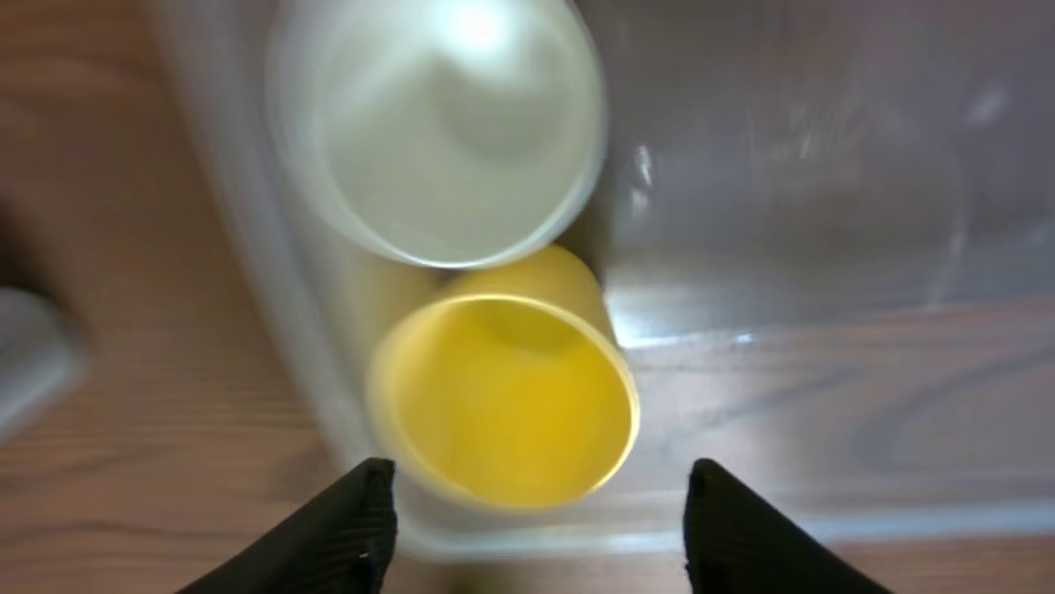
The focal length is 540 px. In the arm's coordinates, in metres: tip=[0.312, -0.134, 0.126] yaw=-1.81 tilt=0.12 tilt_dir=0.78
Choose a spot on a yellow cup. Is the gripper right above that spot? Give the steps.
Yellow cup: at (500, 443)
Spot straight below the gripper: (560, 273)
Gap right in the picture ≈ -0.017 m
Gap up in the picture ≈ -0.046 m
Picture right, in the arm's axes = (cos(yaw), sin(yaw)) = (cos(-1.81), sin(-1.81)) = (-0.237, -0.972)
Picture up, in the arm's axes = (-sin(yaw), cos(yaw)) = (0.972, -0.237)
Move = gap right × picture right + gap up × picture up = -0.017 × (-0.237, -0.972) + (-0.046) × (0.972, -0.237) = (-0.041, 0.027) m
Goal = tip + move = (0.312, -0.134) + (-0.041, 0.027) = (0.271, -0.107) m
Distance to move = √((-0.041)² + 0.027²) = 0.049 m
Lined up (within 0.02 m)? 0.049 ≥ 0.02, so no
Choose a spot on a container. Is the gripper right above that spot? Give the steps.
Container: at (821, 197)
Spot straight below the gripper: (560, 273)
Gap right in the picture ≈ 0.098 m
Gap up in the picture ≈ 0.026 m
Picture right, in the arm's axes = (cos(yaw), sin(yaw)) = (cos(-1.81), sin(-1.81)) = (-0.237, -0.972)
Picture up, in the arm's axes = (-sin(yaw), cos(yaw)) = (0.972, -0.237)
Move = gap right × picture right + gap up × picture up = 0.098 × (-0.237, -0.972) + 0.026 × (0.972, -0.237) = (0.002, -0.101) m
Goal = tip + move = (0.312, -0.134) + (0.002, -0.101) = (0.314, -0.235) m
Distance to move = √(0.002² + (-0.101)²) = 0.101 m
Lined up (within 0.02 m)? 0.101 ≥ 0.02, so no
